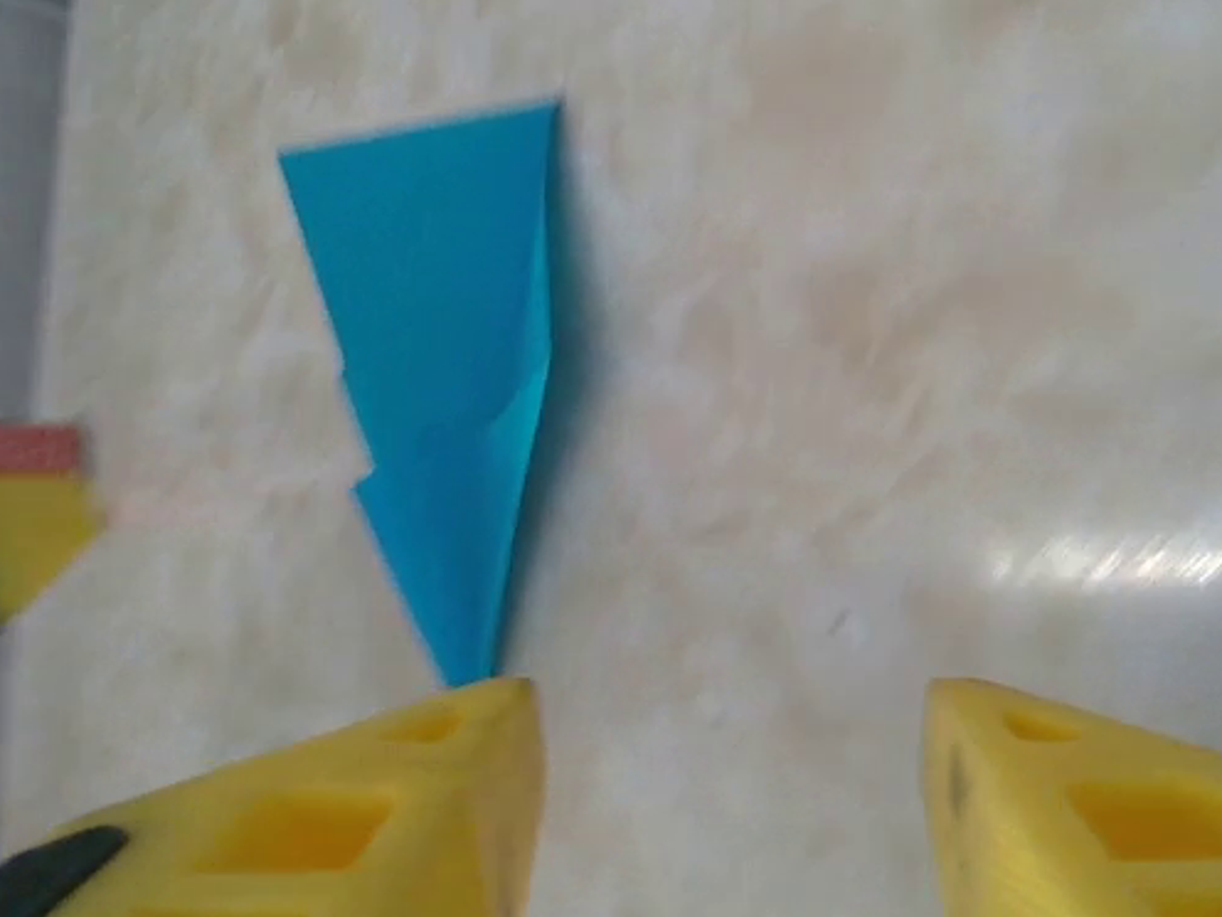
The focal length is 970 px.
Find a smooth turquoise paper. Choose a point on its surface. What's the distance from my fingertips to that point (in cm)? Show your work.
Where the fingertips would meet: pixel (733, 726), depth ≈ 9.3 cm
Smooth turquoise paper: pixel (422, 225), depth ≈ 30.3 cm
Forward = object depth − fingertip depth = 30.3 − 9.3 = 21.0 cm
Right of the fingertips ≈ -9.6 cm
Down from the fingertips ≈ -7.8 cm
Total distance = √(forward² + right² + down²) = √(21.0² + (-9.6)² + (-7.8)²) = 24.4 cm
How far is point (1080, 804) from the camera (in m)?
0.068
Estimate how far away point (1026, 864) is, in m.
0.068
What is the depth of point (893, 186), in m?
0.236
